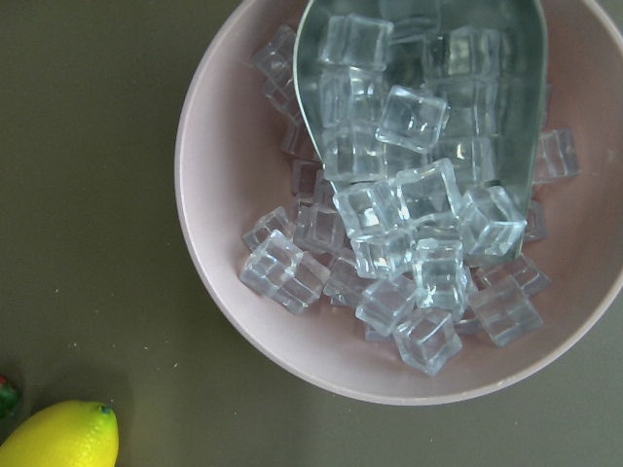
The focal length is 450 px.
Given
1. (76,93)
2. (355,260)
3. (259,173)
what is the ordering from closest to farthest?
(355,260), (259,173), (76,93)

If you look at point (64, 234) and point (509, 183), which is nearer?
point (509, 183)

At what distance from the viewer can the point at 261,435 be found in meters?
0.309

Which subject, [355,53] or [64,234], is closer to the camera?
[355,53]

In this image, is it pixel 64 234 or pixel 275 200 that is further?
pixel 64 234

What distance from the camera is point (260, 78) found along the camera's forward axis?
0.233m

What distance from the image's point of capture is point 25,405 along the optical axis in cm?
32.4

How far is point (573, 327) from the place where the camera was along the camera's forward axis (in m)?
0.192

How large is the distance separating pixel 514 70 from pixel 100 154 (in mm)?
257

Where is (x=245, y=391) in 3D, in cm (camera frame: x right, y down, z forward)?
(-4.6, 10.9, 30.8)

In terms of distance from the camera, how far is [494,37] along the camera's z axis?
188 mm

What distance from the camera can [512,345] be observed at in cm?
21.0

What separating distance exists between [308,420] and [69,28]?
30.9 cm

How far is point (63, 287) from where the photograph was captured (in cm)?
31.5

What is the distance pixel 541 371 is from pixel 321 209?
18.2cm

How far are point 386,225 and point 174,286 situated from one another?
0.170 m

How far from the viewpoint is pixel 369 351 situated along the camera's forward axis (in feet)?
0.773

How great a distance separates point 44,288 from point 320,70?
0.251 m

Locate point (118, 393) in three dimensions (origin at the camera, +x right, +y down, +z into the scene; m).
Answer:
(-0.137, 0.114, 0.317)

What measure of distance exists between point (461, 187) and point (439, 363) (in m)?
0.084

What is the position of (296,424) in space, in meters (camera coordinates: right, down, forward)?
(-0.011, 0.131, 0.306)

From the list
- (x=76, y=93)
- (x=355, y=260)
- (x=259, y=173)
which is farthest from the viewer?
(x=76, y=93)

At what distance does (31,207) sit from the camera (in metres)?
0.313
